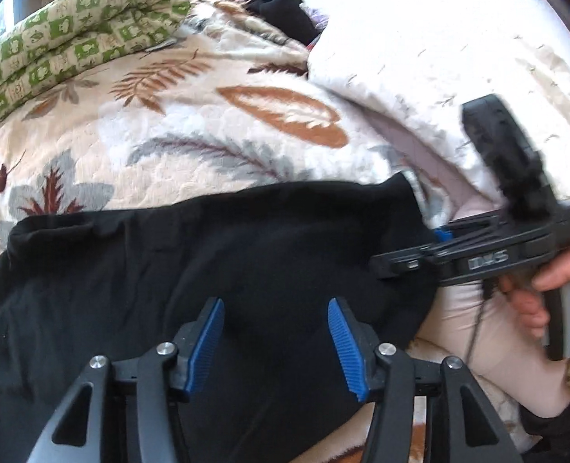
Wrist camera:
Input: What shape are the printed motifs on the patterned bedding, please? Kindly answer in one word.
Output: Leaf
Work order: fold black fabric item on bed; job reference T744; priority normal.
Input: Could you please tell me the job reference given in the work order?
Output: The job reference is T744.
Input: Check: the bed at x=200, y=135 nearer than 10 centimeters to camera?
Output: nope
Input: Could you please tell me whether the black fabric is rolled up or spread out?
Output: The black fabric is spread out.
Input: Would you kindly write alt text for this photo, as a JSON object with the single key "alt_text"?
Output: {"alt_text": "A gripper with blue-lined fingers over a piece of black fabric on patterned bedding, with a second hand-held gripper at the right."}
